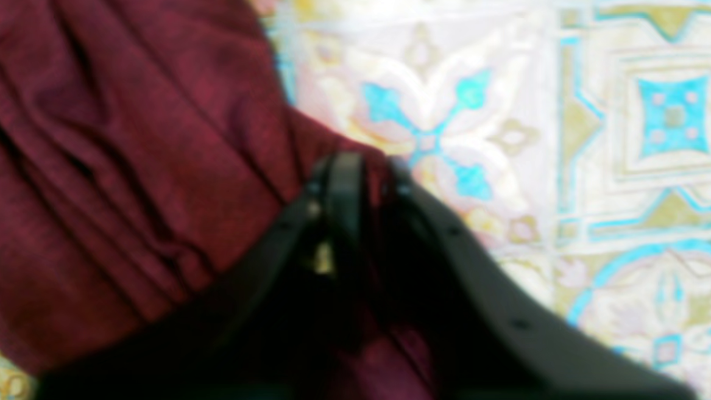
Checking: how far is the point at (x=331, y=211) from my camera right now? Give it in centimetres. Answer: 9.2
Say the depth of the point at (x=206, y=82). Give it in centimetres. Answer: 10.0
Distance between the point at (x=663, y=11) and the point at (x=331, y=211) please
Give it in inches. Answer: 5.2
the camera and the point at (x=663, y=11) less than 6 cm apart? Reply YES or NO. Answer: NO
